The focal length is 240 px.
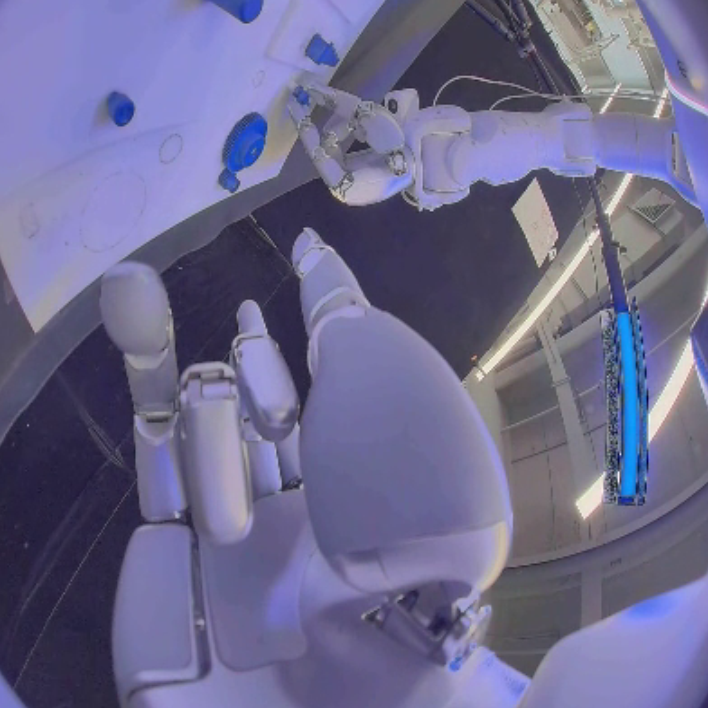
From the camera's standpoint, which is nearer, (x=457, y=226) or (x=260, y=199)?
(x=260, y=199)

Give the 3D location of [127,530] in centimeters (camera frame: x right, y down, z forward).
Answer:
(-61.2, 41.0, 42.2)

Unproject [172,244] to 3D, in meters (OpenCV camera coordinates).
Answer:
(-0.221, -0.108, 0.234)

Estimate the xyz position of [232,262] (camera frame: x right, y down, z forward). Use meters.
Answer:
(-0.484, -0.294, 0.868)

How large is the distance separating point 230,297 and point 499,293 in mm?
1160

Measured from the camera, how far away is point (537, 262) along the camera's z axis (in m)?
0.999

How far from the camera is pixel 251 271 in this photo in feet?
3.054

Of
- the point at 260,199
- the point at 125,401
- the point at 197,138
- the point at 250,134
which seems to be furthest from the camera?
the point at 125,401

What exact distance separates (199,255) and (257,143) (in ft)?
2.379

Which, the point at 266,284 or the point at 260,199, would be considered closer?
the point at 260,199

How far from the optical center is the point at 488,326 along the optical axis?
1.071 meters

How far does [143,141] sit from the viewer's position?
0.104 m

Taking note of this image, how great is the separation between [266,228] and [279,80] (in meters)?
0.778

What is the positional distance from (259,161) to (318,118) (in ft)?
0.445

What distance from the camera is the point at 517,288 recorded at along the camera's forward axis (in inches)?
40.28

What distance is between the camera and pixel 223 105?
0.151 m

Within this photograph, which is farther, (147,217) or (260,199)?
(260,199)

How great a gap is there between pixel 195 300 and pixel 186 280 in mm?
69

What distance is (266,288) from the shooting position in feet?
3.162

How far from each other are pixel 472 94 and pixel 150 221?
0.859 meters

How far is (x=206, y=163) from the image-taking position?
0.624 ft

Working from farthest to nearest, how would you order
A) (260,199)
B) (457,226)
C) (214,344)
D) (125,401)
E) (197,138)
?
(457,226), (214,344), (125,401), (260,199), (197,138)

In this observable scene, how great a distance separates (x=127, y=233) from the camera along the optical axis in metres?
0.145
